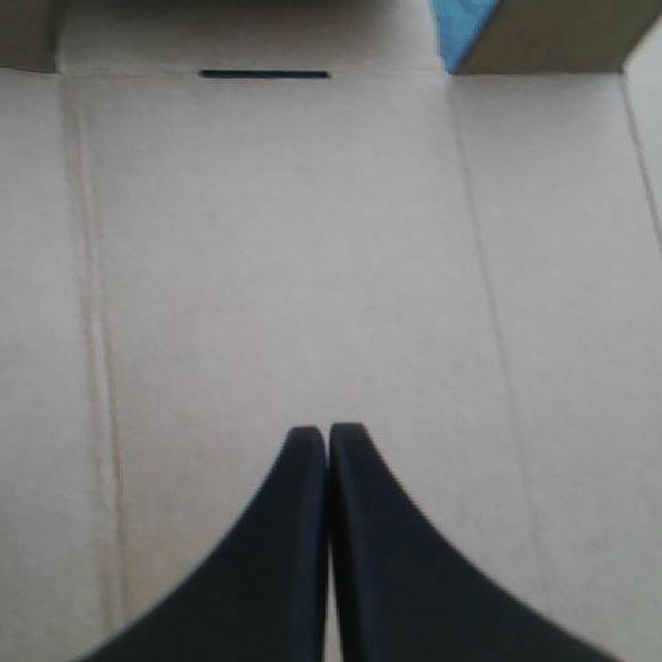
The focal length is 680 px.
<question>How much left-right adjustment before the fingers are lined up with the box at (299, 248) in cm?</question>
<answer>0.9 to the left</answer>
